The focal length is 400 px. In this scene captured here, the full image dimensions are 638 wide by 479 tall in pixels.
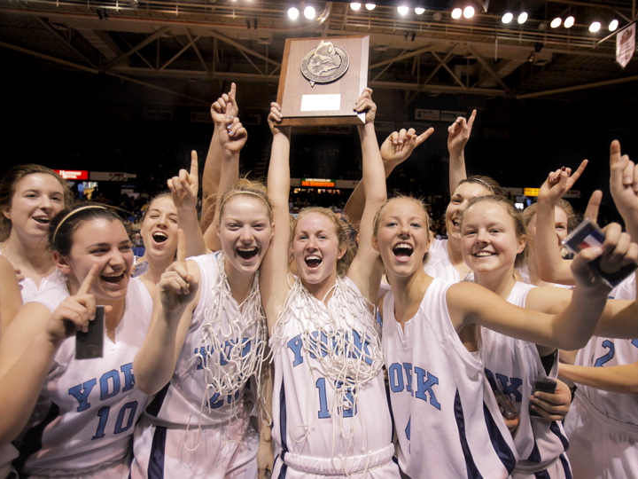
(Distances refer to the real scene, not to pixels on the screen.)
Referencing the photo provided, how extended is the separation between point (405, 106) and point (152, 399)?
1549 cm

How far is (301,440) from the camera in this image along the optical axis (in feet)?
5.74

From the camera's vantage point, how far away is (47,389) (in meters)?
1.61

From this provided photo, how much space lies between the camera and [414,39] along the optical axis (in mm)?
9140

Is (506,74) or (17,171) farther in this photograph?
(506,74)

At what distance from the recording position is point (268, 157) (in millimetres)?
17347

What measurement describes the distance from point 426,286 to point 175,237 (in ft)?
5.64

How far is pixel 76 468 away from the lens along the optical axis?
168cm

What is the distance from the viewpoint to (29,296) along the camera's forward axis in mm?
2124

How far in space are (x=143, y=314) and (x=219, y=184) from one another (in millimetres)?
1025

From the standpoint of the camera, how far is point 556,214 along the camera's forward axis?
2523 millimetres

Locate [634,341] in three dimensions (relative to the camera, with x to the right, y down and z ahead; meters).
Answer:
(1.48, 0.47, 1.85)

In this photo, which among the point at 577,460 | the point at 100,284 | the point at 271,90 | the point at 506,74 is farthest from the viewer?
the point at 271,90

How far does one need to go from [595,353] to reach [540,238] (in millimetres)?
651

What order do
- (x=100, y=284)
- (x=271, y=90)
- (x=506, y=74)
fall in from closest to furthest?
(x=100, y=284) → (x=506, y=74) → (x=271, y=90)

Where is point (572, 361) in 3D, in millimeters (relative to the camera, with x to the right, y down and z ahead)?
(1334, 640, 2078)

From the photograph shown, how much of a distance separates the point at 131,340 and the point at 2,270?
0.59m

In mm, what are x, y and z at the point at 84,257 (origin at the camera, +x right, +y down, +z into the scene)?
(-968, 75, 1666)

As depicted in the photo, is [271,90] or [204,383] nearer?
[204,383]

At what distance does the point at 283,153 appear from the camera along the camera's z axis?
2359 mm

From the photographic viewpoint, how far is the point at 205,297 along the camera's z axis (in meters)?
1.99

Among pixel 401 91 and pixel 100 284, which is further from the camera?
pixel 401 91

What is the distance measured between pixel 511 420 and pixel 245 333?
4.20 ft
